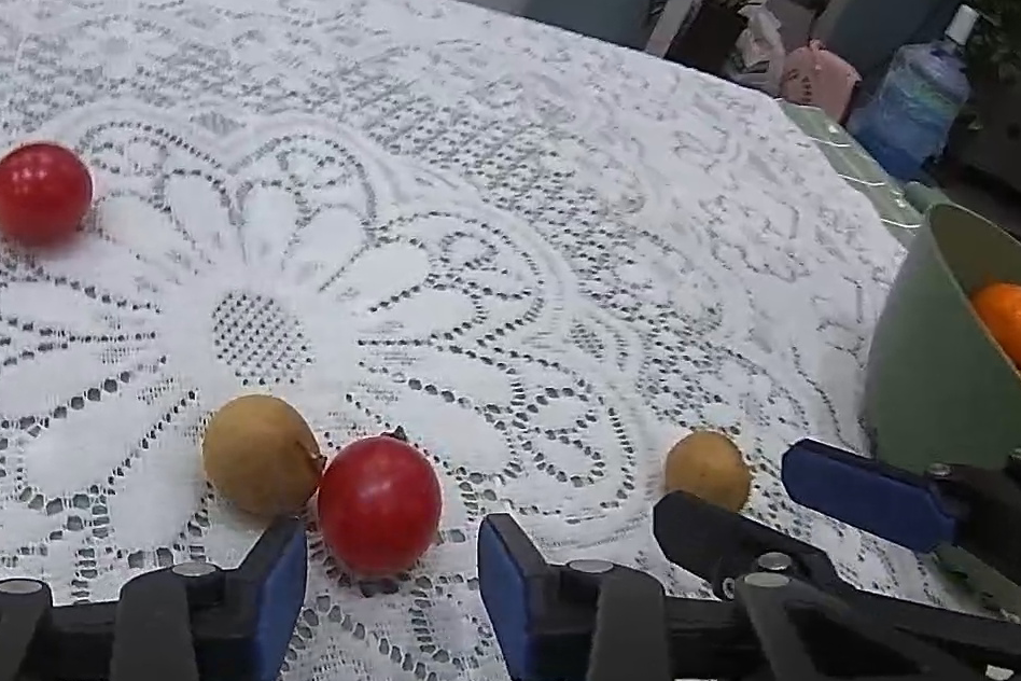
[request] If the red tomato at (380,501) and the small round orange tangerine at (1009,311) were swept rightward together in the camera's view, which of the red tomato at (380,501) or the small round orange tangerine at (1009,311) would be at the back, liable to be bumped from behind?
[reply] The red tomato
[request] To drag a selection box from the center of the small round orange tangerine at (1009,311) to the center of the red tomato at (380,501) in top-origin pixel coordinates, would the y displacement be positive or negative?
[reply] Positive
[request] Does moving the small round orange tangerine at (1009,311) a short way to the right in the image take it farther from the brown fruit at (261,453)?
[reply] Yes
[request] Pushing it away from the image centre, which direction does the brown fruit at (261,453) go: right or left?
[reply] Left
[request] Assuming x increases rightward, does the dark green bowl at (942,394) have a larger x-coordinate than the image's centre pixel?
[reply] Yes
